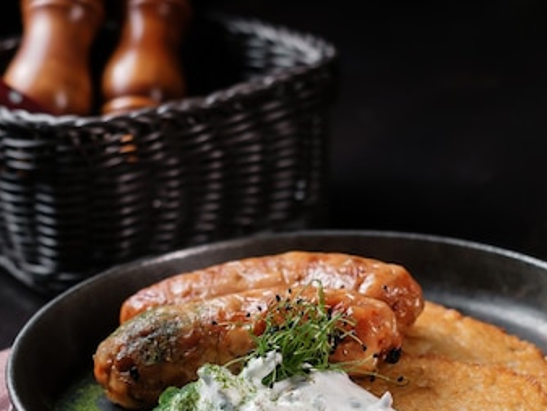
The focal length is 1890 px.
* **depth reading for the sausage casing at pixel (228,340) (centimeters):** 72.8
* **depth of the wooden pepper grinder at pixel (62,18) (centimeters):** 97.6
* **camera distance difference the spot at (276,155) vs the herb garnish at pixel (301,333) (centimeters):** 23.9
